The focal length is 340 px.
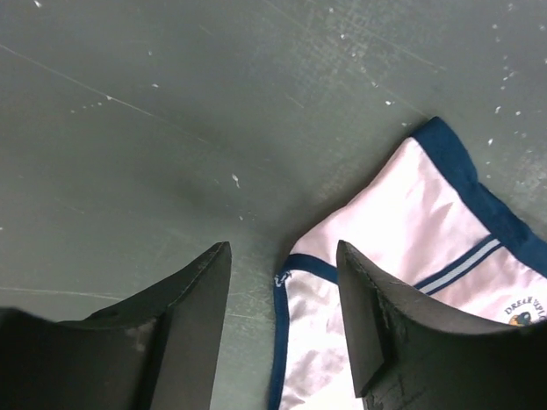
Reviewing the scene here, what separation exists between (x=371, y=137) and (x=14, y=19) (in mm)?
158

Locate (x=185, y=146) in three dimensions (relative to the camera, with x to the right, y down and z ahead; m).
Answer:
(-0.040, -0.027, 0.158)

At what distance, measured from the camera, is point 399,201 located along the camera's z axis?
17.4 centimetres

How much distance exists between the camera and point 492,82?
0.161 m

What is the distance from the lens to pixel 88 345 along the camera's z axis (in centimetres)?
4.7

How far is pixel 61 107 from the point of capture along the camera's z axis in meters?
0.149

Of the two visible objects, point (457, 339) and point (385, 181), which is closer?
point (457, 339)

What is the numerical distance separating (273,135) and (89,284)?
0.119 meters

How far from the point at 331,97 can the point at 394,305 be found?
0.350ft

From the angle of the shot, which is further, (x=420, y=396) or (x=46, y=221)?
(x=46, y=221)

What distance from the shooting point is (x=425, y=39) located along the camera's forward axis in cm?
15.3

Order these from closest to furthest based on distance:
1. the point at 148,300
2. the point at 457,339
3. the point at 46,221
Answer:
the point at 457,339 → the point at 148,300 → the point at 46,221

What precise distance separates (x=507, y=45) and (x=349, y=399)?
211mm

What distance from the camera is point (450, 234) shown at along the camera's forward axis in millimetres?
183

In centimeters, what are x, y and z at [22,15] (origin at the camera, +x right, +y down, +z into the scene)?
(-10.0, -7.6, 13.8)

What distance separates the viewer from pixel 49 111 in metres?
0.149

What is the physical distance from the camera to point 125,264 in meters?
0.172

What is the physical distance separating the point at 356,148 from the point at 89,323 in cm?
13.5

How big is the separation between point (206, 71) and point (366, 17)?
0.074 metres

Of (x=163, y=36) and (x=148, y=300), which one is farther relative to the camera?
(x=163, y=36)

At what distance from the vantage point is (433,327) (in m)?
0.056

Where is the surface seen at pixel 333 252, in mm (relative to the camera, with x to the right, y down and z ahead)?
(31, 25, 178)

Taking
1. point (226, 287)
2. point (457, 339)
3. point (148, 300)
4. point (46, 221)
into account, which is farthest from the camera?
point (46, 221)
